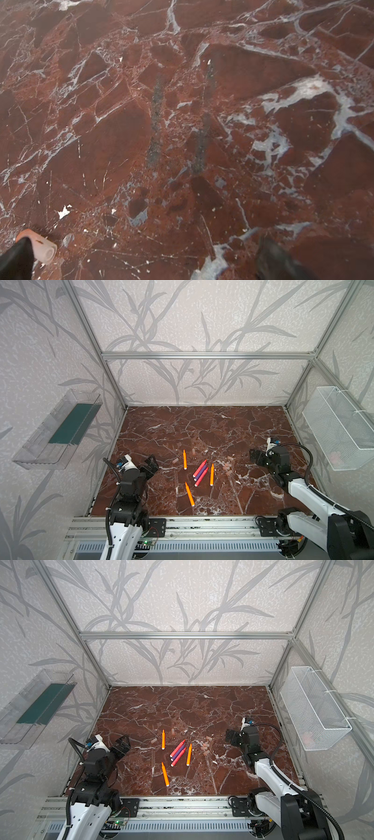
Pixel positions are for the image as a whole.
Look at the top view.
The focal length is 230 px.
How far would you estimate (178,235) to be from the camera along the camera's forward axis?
0.603ft

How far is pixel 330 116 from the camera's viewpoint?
197 millimetres

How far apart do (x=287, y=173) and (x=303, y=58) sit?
0.318 feet

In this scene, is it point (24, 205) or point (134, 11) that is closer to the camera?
point (24, 205)

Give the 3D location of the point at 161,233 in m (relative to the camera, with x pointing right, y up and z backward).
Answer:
(-0.022, -0.068, -0.186)

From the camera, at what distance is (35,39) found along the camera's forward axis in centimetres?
29.8

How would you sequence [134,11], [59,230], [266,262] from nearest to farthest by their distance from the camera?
1. [266,262]
2. [59,230]
3. [134,11]

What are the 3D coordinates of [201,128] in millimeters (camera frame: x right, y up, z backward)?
(11, 11, -210)

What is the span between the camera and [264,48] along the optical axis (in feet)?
0.742

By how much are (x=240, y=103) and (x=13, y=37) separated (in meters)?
0.364

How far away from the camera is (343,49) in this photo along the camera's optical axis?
0.700ft

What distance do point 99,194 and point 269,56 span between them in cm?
19.6

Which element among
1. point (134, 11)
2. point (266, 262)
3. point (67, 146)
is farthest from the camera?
point (134, 11)

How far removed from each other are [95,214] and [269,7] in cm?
25.4

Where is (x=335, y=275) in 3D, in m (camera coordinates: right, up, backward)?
(0.086, -0.075, -0.165)

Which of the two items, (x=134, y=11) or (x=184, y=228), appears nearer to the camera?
(x=184, y=228)

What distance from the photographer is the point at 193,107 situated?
0.714 feet

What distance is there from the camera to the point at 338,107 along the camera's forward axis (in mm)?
199

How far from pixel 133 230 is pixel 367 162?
0.173 meters

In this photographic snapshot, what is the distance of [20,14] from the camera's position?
0.331 meters

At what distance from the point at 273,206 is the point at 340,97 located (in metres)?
0.096

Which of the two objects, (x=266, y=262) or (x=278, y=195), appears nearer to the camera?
(x=266, y=262)

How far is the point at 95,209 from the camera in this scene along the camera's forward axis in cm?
20.0
